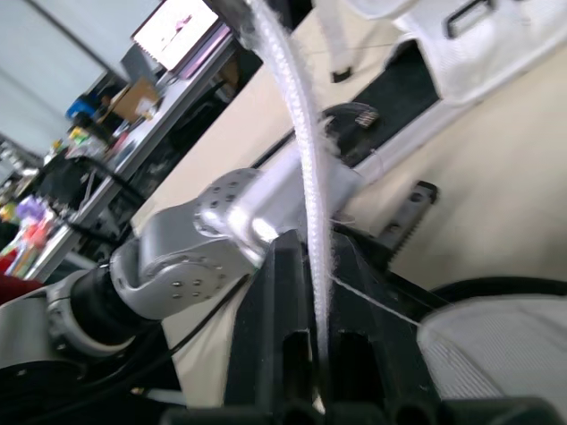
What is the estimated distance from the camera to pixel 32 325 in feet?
0.783

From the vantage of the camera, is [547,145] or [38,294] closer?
[547,145]

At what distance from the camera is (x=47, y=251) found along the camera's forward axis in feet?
3.541

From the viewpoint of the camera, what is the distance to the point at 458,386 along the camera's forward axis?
4.92 inches

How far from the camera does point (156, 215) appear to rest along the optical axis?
23.7cm

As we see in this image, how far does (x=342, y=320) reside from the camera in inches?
2.47

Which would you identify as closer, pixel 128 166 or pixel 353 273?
pixel 353 273

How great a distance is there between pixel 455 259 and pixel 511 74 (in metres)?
0.136

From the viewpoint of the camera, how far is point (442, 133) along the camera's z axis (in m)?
0.252

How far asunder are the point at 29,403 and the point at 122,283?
4.61 inches

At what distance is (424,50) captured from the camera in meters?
0.235

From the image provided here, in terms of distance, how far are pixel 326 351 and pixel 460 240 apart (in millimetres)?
166

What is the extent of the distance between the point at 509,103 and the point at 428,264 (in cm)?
12.7

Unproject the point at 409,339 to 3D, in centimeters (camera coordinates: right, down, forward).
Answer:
(2.2, 2.2, 6.0)

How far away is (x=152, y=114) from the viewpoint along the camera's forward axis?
1321 mm

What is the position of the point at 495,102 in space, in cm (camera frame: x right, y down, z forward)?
(14.7, -7.6, 23.9)

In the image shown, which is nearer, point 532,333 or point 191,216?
point 532,333

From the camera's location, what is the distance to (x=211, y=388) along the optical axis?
258 millimetres

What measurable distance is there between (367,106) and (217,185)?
0.500 feet

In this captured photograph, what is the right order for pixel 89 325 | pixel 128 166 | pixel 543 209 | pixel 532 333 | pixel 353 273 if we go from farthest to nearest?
1. pixel 128 166
2. pixel 89 325
3. pixel 543 209
4. pixel 532 333
5. pixel 353 273

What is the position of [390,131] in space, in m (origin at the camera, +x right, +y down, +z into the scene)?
(0.080, -0.060, 0.261)

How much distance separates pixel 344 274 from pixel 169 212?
18.5 centimetres

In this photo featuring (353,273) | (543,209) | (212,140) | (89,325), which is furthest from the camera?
(212,140)
